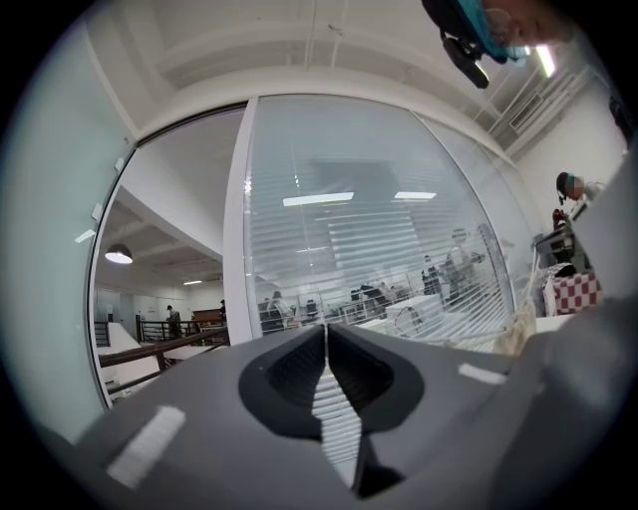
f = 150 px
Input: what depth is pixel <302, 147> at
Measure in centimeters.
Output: It's roughly 48.8 cm from the lens.
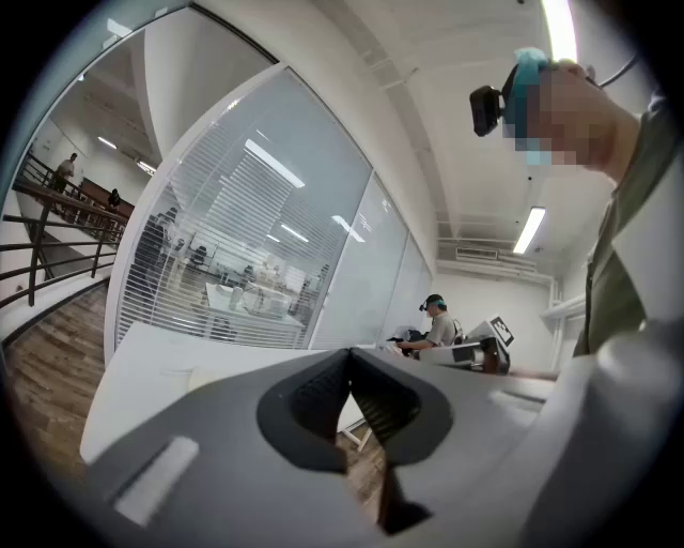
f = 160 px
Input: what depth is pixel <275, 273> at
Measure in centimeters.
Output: It's roughly 88.4 cm from the lens.
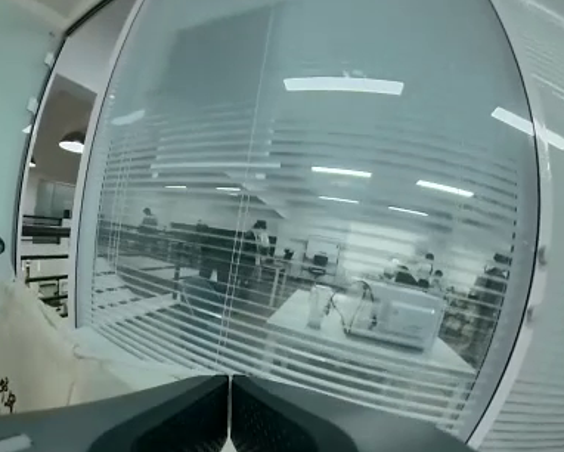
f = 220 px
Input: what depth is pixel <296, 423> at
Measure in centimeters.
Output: It's roughly 5.5 cm from the lens.
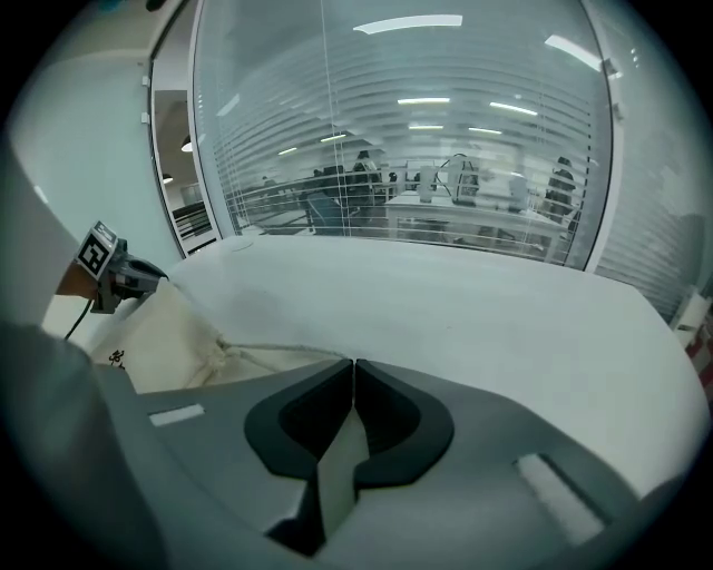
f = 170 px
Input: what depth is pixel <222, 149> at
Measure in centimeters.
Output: It's roughly 40.9 cm from the lens.
